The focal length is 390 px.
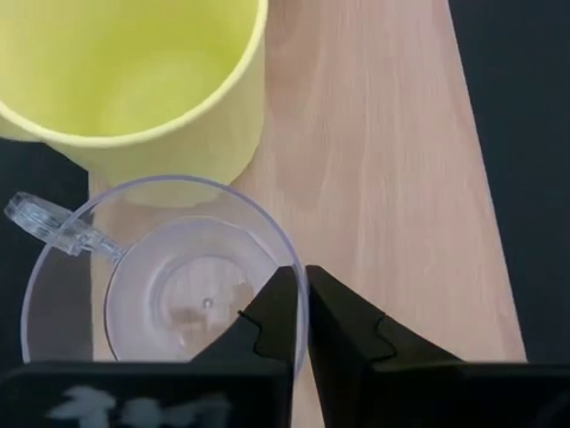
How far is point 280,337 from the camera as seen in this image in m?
0.065

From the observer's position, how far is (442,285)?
0.185 meters

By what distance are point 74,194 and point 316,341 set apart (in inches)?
7.61

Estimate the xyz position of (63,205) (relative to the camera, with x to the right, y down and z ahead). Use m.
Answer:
(-0.132, -0.005, 0.220)

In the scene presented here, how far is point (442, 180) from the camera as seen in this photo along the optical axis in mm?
195

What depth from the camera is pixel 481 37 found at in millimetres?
268

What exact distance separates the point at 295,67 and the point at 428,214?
102 mm

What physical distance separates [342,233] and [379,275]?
0.085 ft

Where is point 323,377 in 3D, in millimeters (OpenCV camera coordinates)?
(8, 35, 83)

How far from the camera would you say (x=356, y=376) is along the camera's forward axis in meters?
0.063

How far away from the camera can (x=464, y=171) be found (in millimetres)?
196

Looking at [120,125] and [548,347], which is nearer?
[120,125]

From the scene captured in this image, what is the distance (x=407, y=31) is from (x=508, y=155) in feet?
0.345

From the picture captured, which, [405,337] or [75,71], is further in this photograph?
[75,71]

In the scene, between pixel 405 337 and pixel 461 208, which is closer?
pixel 405 337

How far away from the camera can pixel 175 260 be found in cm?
14.3

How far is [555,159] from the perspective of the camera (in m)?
0.253
